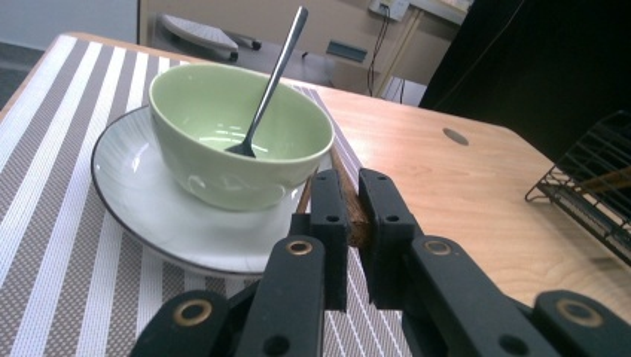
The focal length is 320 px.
For this photo, is the green bowl near (237, 134) or the white plate near (142, 216) closer to the camera?
1: the white plate 2: the green bowl
1
Now determine: point (378, 95) or the spoon near (271, 79), which is farther from the camera?
1: point (378, 95) 2: the spoon near (271, 79)
1
Checking: how far is the white plate near (142, 216) from point (378, 95)?
1: 69.0 inches 2: 43.5 inches
1
how much behind point (529, 228) is point (609, 40)
1: 4.4 inches 2: 8.5 inches 3: 16.1 inches 4: 30.7 inches
4
I'm trying to tell which is farther from the camera, point (40, 235) or point (512, 63).
1: point (512, 63) 2: point (40, 235)
1
Distance of point (37, 217) from the lens?
1: 14.9 inches 2: 4.9 inches 3: 7.1 inches 4: 10.3 inches
3
Measure the green bowl near (237, 134) to the spoon near (271, 79), straight line.
1: 1.3 inches 2: 0.9 inches 3: 2.1 inches
3
Determine whether point (222, 153) is positioned at a distance of less than 13 inches from the camera.
1: Yes 2: No
1
